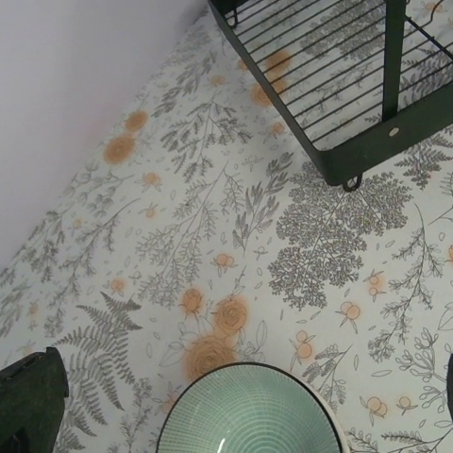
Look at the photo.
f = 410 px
In the wrist view, the vertical jog that puts the tool tip in line with the pale mint-green bowl at [250, 415] is 156 millimeters down.
The fingertips would draw level with the pale mint-green bowl at [250, 415] after a forward move of 119 millimeters.
